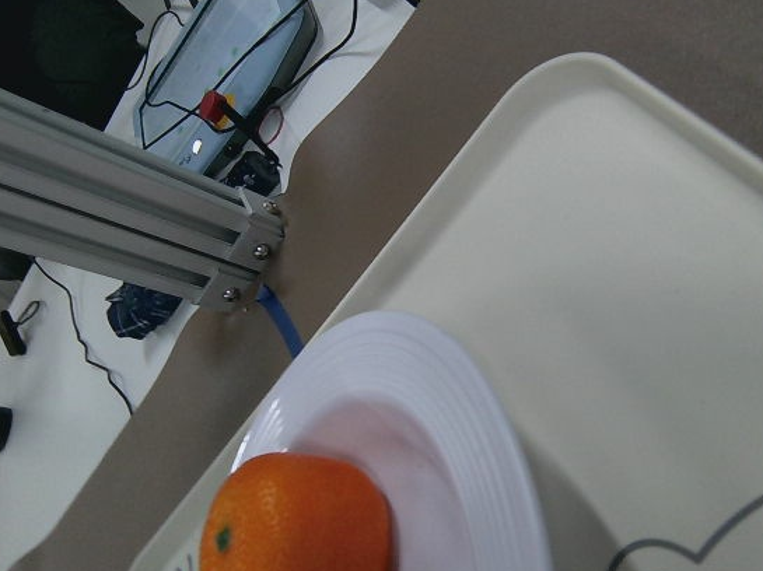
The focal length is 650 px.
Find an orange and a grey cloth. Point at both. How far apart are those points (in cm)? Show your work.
Orange: at (296, 540), depth ≈ 19.5 cm
Grey cloth: at (753, 55), depth ≈ 20.3 cm
Gap in the image plane ≈ 20.7 cm
Depth gap = 20.3 - 19.5 = 0.8 cm
Straight-line distance = √(gap in the image plane² + depth gap²) = √(20.7² + 0.8²) = 20.7 cm
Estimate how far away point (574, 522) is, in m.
0.206
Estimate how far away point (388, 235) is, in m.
0.305
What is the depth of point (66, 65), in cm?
102.6
